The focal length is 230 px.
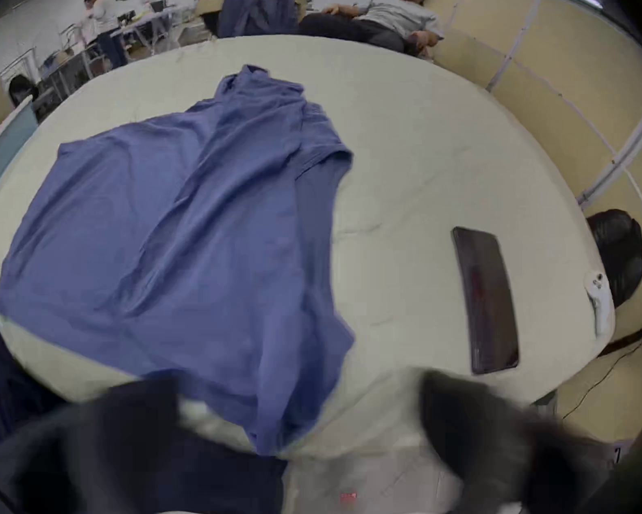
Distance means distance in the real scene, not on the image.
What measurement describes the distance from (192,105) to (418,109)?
43.3 cm

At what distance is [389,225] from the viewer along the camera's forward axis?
0.233 m

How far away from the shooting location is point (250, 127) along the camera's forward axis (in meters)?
0.255

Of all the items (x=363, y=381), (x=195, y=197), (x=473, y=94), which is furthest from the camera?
(x=473, y=94)

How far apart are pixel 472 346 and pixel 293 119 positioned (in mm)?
348

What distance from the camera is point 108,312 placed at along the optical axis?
0.472 ft

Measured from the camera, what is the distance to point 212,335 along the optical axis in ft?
0.533

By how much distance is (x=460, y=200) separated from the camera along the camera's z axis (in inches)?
10.67

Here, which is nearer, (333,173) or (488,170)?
(333,173)

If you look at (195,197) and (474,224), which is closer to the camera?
(195,197)

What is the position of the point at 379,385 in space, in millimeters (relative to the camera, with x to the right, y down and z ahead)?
(49, 102, 163)

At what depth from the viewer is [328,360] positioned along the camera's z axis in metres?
0.156

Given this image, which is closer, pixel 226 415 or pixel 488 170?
pixel 226 415

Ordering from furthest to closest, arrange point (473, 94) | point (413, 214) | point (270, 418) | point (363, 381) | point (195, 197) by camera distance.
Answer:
point (473, 94)
point (413, 214)
point (195, 197)
point (363, 381)
point (270, 418)

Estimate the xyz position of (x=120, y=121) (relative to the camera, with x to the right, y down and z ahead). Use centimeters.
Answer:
(-39.1, -27.8, 28.9)

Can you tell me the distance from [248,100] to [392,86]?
351mm

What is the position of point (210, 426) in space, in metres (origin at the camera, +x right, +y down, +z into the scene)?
(-0.083, 0.130, 0.132)

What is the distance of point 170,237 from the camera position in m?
0.186

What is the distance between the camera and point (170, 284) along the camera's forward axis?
0.550 ft

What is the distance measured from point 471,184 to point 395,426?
13.06 inches

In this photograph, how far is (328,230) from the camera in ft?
0.714

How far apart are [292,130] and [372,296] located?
0.747ft

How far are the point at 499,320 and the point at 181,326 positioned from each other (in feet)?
1.018
